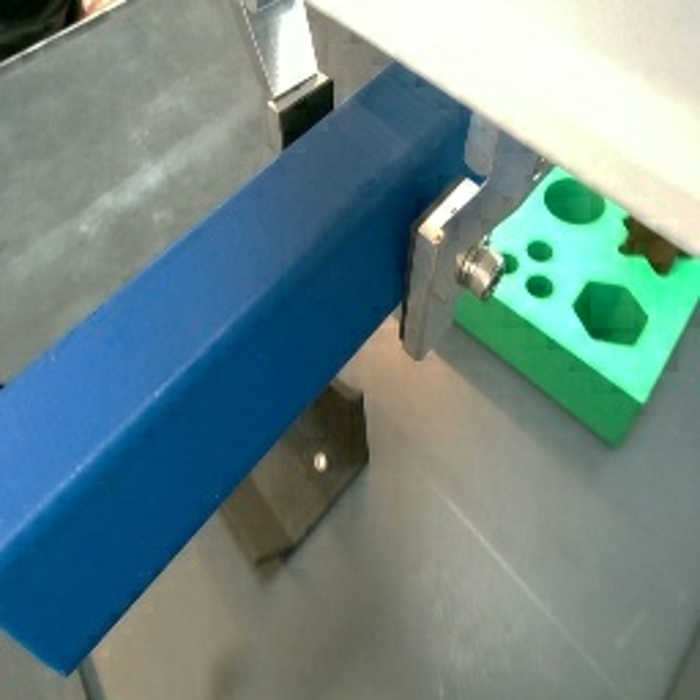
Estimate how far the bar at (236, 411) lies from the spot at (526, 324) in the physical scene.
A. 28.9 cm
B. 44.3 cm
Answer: A.
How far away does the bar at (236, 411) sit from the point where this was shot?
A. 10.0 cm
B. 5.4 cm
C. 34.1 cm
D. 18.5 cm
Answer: A.
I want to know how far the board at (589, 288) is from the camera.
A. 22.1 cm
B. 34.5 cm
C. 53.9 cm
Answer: B.
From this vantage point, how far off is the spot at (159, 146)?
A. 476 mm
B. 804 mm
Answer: A.
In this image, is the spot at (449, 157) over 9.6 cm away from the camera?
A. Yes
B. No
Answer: A.
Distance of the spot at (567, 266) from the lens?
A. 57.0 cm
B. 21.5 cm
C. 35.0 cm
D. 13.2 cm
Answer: C.
